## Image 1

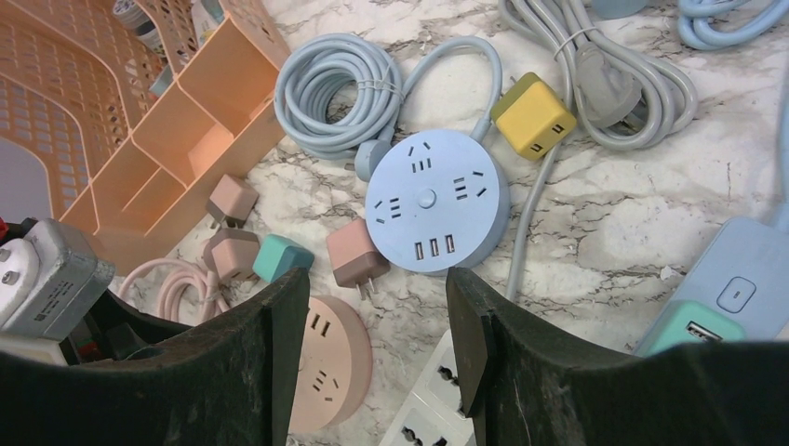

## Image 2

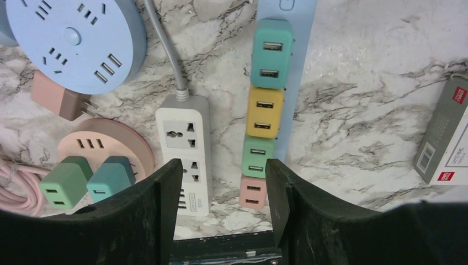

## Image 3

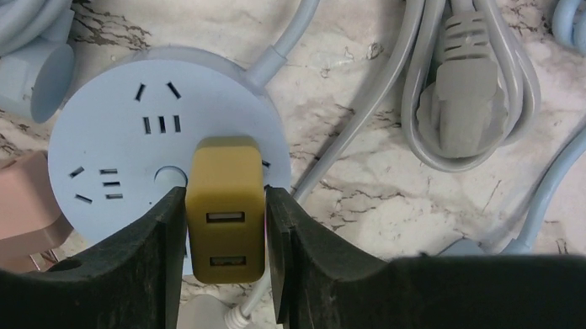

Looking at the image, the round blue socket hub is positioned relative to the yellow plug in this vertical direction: up.
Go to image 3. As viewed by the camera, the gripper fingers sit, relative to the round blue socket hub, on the right.
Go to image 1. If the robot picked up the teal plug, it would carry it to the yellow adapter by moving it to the right in the frame.
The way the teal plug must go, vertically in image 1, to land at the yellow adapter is up.
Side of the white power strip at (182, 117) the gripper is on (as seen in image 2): right
